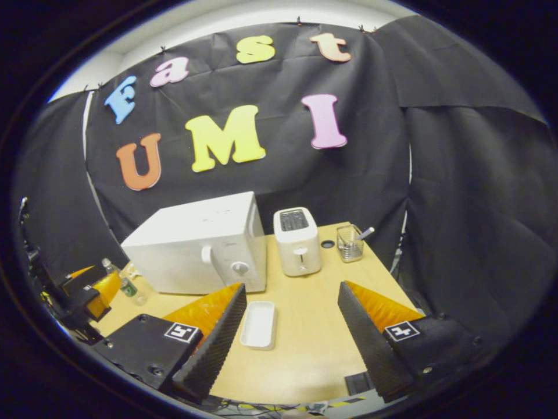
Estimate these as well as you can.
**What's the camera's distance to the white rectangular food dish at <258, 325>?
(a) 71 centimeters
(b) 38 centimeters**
(b) 38 centimeters

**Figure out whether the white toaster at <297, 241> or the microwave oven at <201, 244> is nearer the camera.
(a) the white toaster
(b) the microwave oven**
(b) the microwave oven

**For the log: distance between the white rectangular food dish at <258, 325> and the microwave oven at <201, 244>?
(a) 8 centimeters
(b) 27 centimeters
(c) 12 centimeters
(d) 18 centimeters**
(b) 27 centimeters

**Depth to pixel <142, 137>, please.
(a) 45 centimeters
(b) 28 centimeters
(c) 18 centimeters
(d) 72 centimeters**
(d) 72 centimeters

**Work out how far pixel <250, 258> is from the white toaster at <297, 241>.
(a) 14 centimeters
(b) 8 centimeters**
(a) 14 centimeters

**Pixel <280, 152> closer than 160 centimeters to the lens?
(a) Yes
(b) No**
(a) Yes

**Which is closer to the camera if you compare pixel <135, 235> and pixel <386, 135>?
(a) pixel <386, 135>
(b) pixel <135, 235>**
(b) pixel <135, 235>

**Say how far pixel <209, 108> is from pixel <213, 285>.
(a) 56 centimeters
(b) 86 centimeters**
(b) 86 centimeters

